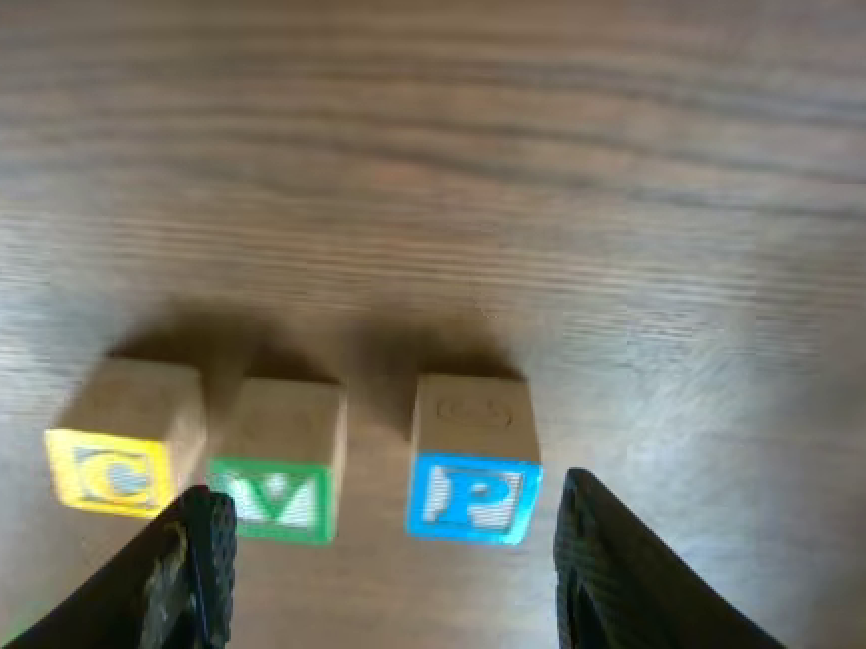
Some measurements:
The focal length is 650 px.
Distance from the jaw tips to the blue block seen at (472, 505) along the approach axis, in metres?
~0.048 m
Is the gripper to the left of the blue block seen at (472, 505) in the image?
yes
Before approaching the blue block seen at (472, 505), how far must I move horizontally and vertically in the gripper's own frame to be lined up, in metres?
right 0.025 m / down 0.045 m
